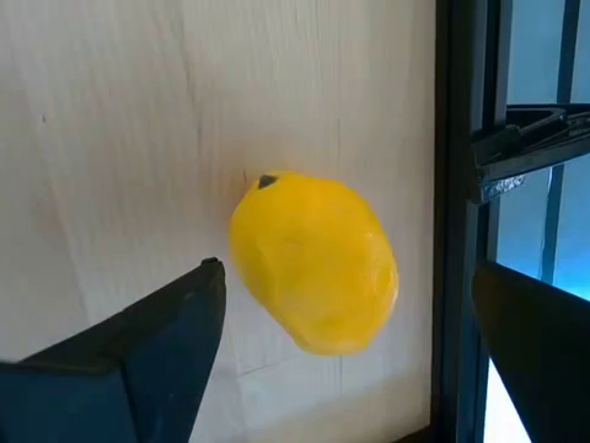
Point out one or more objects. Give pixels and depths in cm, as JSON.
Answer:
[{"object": "black frame rail", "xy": [465, 185], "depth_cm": 16.0}, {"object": "yellow lemon", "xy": [316, 266], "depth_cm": 11.2}]

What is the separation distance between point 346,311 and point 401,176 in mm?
76

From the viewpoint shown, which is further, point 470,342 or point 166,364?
point 470,342

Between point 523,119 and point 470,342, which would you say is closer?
point 523,119

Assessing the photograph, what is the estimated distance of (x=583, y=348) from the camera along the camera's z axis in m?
0.065

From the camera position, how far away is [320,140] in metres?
0.148

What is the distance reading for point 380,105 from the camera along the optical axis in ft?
0.507

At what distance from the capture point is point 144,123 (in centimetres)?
12.4

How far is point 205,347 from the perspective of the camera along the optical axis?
9.2cm

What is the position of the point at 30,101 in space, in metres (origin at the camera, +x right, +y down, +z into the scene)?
(-0.075, -0.034, 0.112)

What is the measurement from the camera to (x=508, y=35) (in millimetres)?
149

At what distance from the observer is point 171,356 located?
2.95 inches

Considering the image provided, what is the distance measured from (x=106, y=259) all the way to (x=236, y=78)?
73 mm

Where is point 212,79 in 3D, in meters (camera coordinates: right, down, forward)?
(-0.027, -0.046, 0.129)

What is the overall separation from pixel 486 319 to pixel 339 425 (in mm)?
120

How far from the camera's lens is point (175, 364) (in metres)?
0.077

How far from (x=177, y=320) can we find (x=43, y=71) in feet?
0.280
